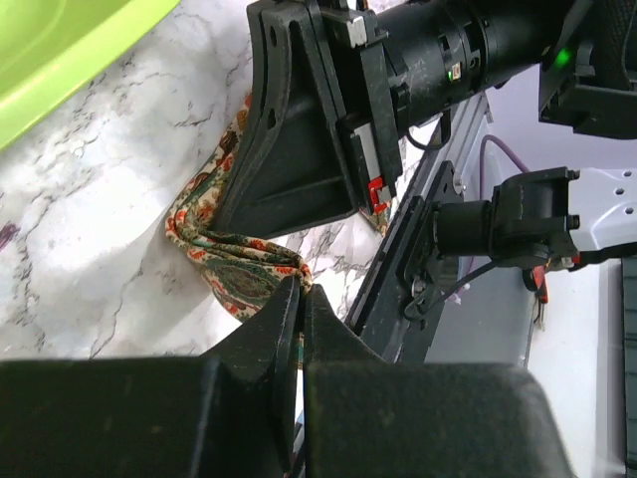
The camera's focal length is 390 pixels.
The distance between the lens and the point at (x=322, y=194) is 20.7 cm.
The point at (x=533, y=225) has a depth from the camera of 35.2 cm.
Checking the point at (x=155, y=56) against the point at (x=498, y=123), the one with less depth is the point at (x=155, y=56).
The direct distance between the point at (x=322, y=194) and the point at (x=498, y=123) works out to 56.4 cm.
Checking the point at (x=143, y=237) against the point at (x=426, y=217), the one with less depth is the point at (x=143, y=237).
